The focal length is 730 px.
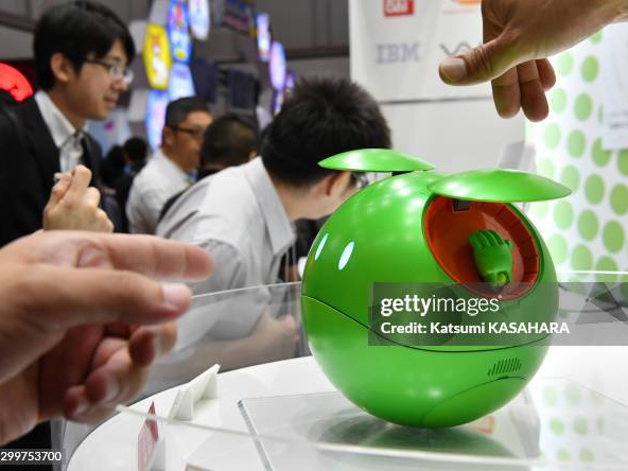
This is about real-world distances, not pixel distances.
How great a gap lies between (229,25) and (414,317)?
6433 millimetres

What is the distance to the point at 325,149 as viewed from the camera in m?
1.68

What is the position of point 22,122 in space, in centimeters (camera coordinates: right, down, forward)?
(-64, -25, 159)

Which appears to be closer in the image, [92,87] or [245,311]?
[245,311]

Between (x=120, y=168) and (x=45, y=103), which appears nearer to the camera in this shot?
(x=45, y=103)

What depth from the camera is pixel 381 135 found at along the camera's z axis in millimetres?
1712

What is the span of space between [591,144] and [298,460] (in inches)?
94.0

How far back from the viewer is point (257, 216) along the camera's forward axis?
1.67m

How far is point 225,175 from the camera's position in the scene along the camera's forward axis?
1780 mm

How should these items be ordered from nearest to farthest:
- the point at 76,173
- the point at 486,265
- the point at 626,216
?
the point at 486,265 < the point at 76,173 < the point at 626,216

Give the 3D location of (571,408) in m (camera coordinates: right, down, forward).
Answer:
(0.27, 0.18, 0.75)

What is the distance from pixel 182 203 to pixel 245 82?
18.9ft

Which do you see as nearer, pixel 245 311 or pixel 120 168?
pixel 245 311

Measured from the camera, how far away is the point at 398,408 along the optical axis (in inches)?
26.4

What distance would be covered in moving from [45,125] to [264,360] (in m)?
0.91

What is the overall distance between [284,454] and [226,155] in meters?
2.20

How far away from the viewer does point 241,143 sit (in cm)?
276

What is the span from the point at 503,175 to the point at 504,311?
4.7 inches

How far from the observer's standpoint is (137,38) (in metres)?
5.84

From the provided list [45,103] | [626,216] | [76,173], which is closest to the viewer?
[76,173]

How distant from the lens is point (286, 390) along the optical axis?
0.85m

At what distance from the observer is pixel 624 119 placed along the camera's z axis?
8.03 feet

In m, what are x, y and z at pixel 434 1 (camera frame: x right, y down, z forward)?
(0.48, -0.93, 2.89)
